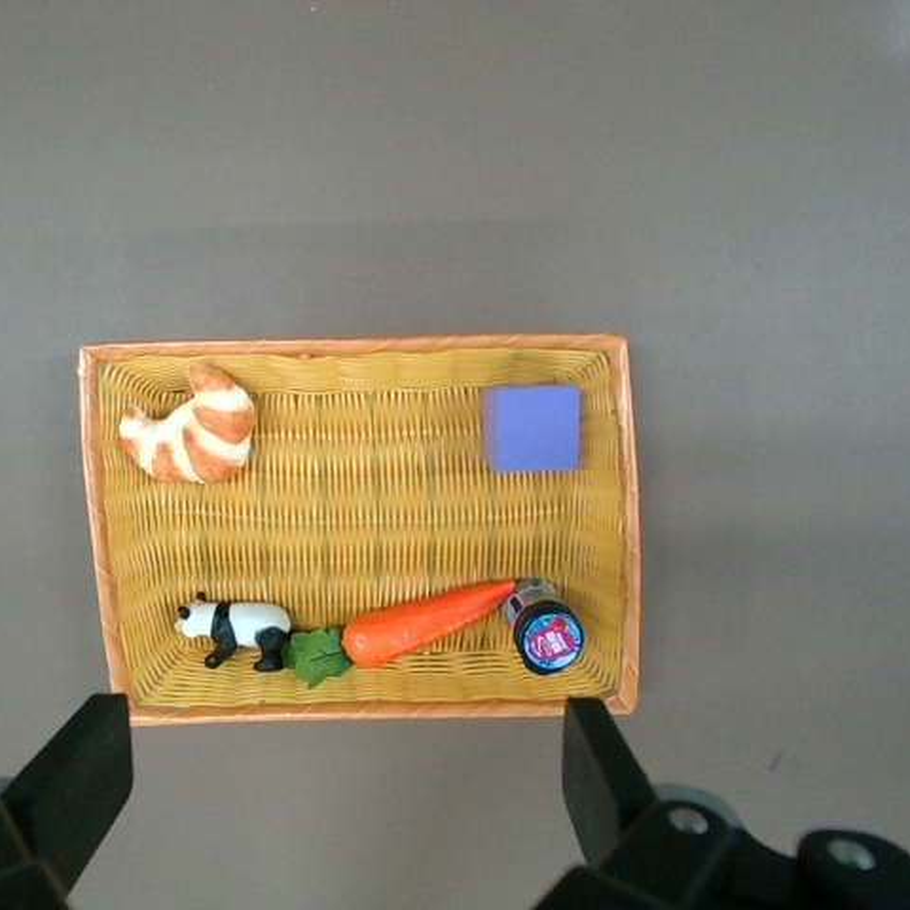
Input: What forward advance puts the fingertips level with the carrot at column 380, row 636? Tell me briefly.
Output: Looks like 398 mm.
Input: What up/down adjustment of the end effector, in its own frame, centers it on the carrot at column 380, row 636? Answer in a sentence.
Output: It's 107 mm down.
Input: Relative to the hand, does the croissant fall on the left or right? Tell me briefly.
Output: Left.
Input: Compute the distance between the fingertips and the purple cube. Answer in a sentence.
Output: That's about 390 mm.
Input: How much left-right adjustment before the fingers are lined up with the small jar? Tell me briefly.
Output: About 120 mm right.
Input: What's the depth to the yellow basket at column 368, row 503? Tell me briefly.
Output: Estimated at 595 mm.
